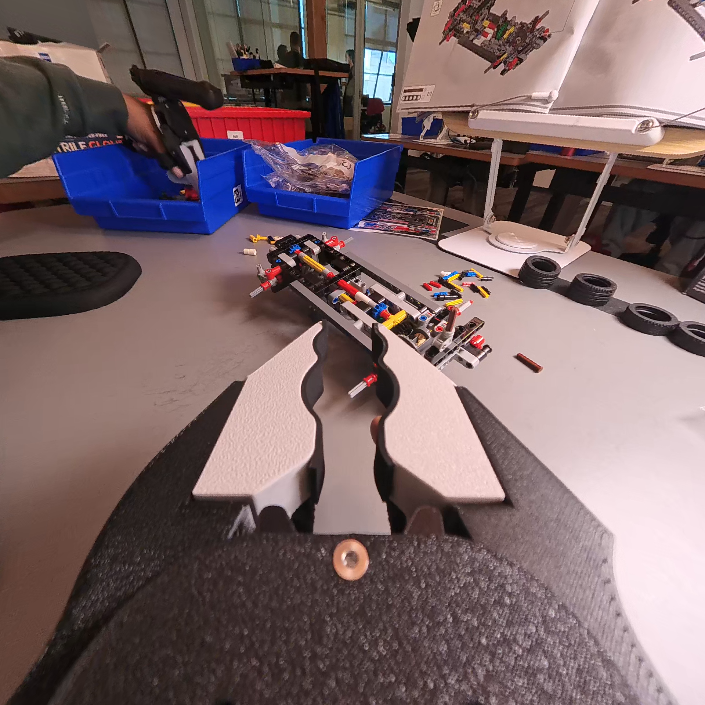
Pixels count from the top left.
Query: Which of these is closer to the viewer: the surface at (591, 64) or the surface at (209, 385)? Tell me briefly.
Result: That would be the surface at (209, 385).
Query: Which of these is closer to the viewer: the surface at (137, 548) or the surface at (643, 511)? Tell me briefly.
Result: That would be the surface at (137, 548).
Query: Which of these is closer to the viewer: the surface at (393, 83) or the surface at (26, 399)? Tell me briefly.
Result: That would be the surface at (26, 399).
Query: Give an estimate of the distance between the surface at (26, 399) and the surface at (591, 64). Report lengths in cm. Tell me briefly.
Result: My estimate is 61.2 cm.
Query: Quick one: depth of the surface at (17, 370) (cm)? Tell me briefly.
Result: The surface at (17, 370) sits about 24.1 cm away.
